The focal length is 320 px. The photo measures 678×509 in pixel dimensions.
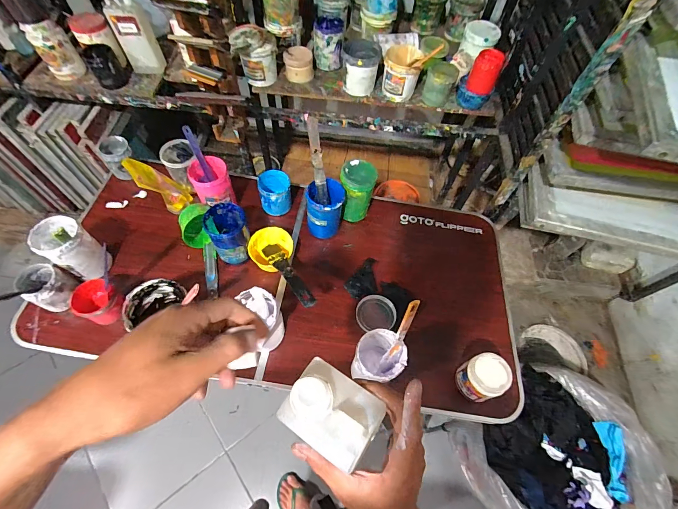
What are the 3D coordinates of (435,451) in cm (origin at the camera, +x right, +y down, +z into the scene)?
(37.5, 76.3, 124.8)

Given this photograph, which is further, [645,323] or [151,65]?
[645,323]

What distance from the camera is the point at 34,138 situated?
1.187m

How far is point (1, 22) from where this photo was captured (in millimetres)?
1074

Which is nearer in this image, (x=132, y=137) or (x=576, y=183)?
(x=576, y=183)

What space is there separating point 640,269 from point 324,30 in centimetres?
162.0

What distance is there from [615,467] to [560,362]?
1.468ft

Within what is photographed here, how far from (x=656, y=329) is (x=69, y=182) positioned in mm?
2566

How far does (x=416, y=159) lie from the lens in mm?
1806

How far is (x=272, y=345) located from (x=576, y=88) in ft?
2.871

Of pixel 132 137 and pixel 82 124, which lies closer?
pixel 82 124

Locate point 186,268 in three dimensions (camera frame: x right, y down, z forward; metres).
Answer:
(-0.415, 0.039, 0.879)

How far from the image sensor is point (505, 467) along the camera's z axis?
98.5cm

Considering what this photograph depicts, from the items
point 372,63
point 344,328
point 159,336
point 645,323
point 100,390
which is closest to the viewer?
point 100,390

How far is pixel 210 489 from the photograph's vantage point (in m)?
1.174

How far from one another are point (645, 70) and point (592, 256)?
1183 millimetres

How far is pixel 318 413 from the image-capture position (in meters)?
0.297

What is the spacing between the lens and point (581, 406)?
1065mm

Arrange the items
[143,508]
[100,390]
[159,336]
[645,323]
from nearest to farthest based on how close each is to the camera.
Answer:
1. [100,390]
2. [159,336]
3. [143,508]
4. [645,323]

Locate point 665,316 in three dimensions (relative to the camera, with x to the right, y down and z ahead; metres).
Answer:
(1.299, 0.245, 1.280)

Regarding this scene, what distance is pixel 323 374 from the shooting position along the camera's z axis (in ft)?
1.058

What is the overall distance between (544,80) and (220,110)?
94.5cm

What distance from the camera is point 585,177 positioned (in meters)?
0.799
